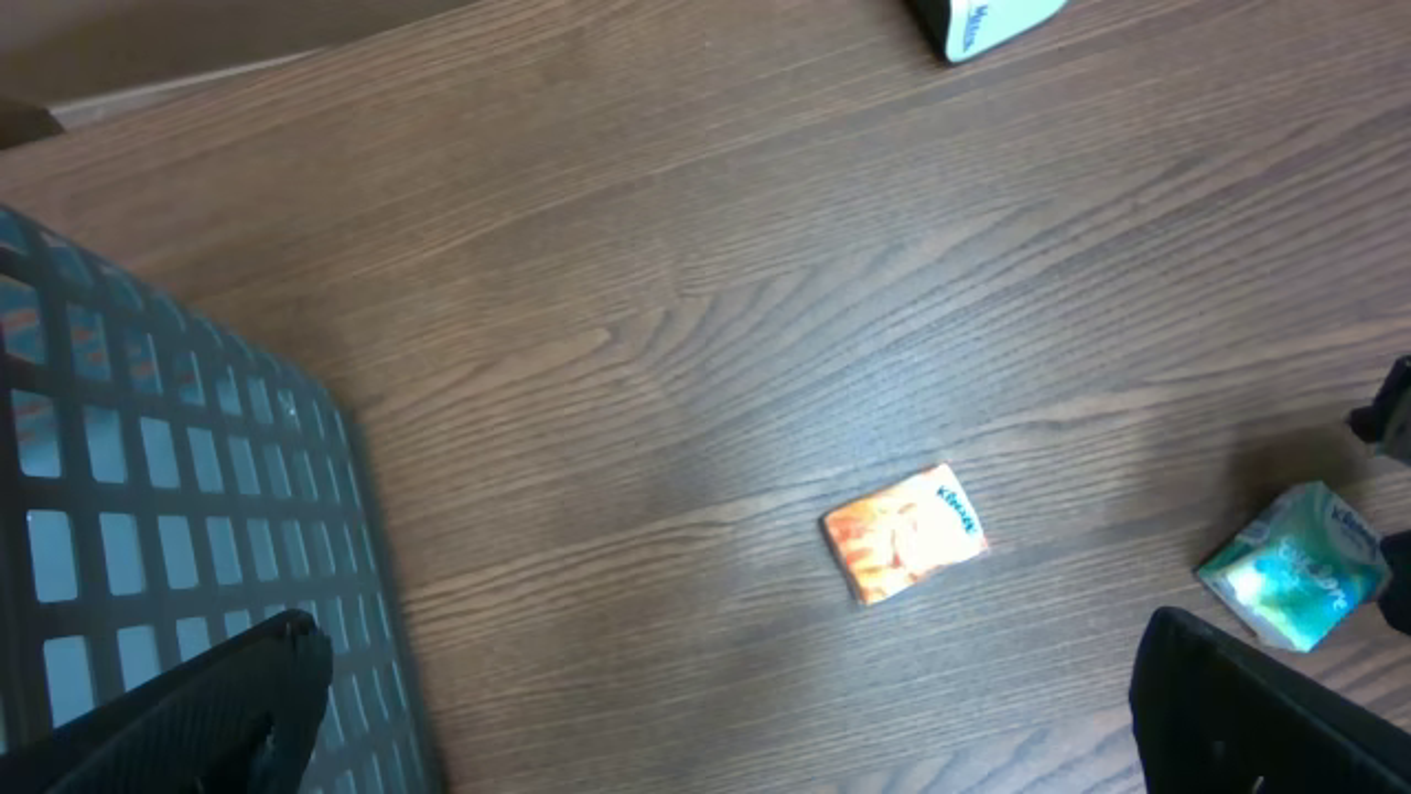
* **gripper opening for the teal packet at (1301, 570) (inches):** 2.9
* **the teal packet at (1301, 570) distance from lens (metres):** 0.340
